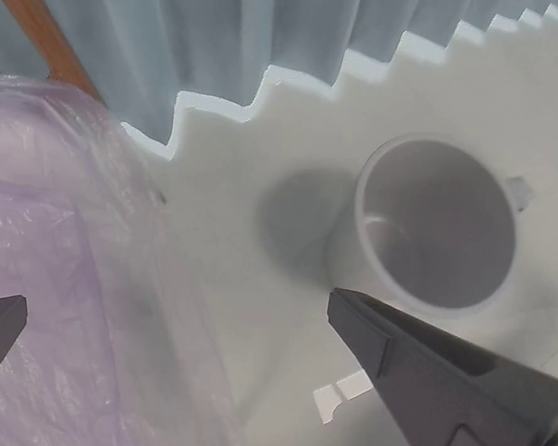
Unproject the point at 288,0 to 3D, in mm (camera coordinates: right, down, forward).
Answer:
(40, -381, 497)

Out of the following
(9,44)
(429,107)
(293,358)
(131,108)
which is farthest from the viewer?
(429,107)

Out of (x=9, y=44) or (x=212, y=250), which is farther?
(x=212, y=250)

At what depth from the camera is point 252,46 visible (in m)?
0.470

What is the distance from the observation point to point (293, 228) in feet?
2.060

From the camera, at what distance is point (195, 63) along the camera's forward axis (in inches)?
20.12

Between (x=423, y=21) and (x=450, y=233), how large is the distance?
54.7 cm

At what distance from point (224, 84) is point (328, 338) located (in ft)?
1.579

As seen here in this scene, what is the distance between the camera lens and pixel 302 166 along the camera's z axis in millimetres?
674

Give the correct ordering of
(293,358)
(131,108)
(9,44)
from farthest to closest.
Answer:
(293,358) > (131,108) > (9,44)

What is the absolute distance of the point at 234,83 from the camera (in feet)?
1.786

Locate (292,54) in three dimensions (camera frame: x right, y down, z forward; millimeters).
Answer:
(42, -331, 612)

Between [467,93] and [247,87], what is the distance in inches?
24.15

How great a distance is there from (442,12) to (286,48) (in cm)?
42.7

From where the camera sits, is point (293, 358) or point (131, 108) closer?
point (131, 108)

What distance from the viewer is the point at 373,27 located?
0.632 metres

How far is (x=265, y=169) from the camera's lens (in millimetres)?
660

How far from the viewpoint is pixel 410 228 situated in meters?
0.563

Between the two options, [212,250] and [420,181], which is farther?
[212,250]

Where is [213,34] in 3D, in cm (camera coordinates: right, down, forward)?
(-9.0, -29.2, 44.6)

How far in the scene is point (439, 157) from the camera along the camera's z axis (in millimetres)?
433

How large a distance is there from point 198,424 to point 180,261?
27.8cm

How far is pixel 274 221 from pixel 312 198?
0.089 m
